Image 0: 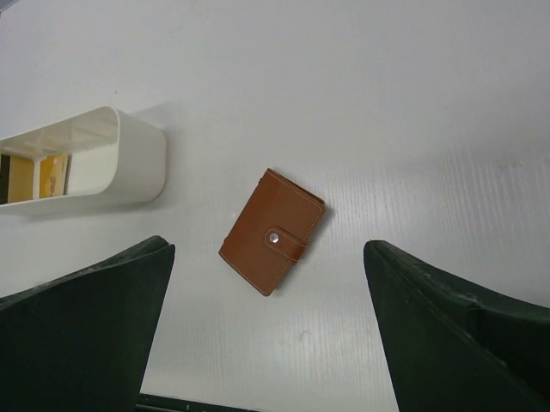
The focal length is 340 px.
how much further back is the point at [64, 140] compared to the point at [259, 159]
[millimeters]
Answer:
79 mm
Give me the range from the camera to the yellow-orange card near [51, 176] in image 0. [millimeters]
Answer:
482 mm
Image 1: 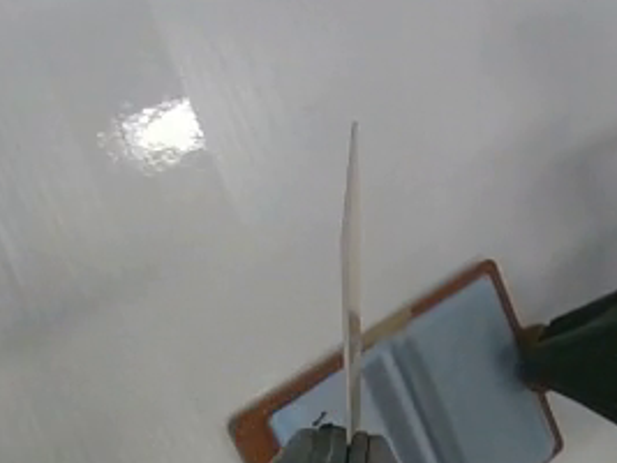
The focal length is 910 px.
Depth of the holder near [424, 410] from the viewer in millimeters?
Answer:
377 mm
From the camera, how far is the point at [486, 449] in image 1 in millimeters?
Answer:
396 mm
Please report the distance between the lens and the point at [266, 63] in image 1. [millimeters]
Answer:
372 mm
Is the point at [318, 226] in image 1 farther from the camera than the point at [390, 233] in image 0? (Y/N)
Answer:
Y
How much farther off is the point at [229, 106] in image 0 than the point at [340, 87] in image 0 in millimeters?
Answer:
51 mm
